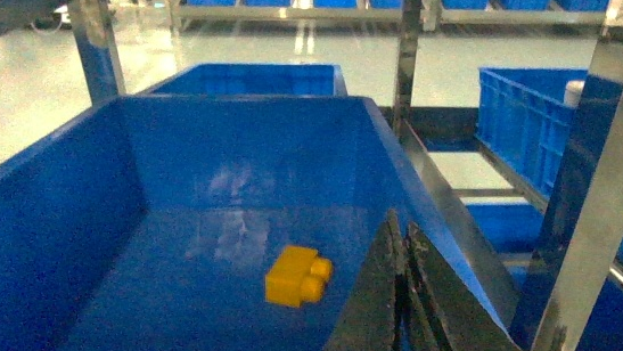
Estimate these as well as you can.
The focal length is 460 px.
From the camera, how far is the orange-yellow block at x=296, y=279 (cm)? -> ~47.5 centimetres.
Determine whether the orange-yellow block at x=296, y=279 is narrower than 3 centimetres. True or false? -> False.
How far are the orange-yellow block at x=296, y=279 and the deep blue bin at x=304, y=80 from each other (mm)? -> ~668 millimetres.
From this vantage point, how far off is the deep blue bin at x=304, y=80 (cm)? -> ~107.8 centimetres.
